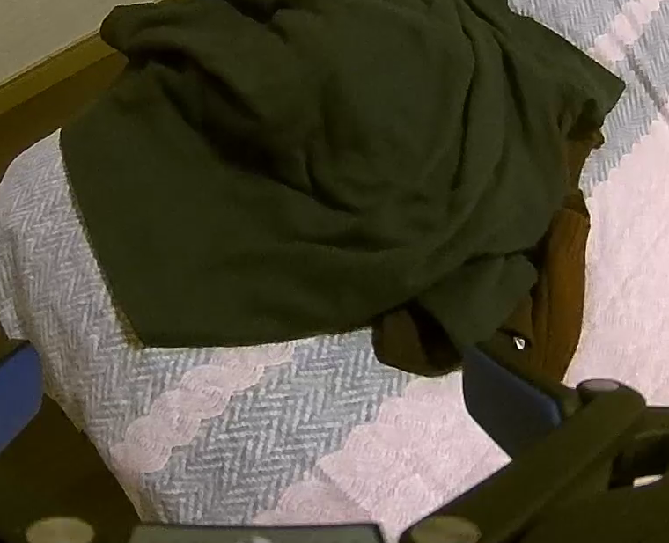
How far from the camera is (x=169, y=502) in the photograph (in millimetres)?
405

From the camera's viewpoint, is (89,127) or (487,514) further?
(89,127)

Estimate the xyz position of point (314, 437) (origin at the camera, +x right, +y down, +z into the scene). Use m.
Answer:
(-0.011, 0.106, 0.407)

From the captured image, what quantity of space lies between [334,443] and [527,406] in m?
0.30

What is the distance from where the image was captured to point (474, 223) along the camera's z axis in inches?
17.37

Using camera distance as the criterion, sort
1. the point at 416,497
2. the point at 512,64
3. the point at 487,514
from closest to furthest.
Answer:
the point at 487,514
the point at 416,497
the point at 512,64

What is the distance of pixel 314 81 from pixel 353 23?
69 millimetres

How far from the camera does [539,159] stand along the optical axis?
49.5 cm

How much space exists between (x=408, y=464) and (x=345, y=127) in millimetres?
241

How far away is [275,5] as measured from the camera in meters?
0.54

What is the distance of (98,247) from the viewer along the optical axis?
46.7 centimetres

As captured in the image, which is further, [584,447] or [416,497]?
[416,497]

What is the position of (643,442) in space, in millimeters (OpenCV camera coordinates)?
(48, 27, 91)

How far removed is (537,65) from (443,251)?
0.749 feet

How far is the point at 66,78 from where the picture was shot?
144.7cm

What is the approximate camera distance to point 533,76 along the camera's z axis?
20.77 inches

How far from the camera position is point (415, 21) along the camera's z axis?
1.670 feet

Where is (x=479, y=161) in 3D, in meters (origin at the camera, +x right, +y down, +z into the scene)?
(0.105, -0.077, 0.458)

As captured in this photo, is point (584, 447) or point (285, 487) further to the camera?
point (285, 487)

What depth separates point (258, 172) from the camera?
49.9 cm

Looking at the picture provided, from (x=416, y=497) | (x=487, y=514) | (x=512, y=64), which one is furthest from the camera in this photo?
(x=512, y=64)

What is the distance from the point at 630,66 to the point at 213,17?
430mm

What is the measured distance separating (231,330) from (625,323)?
0.30 m
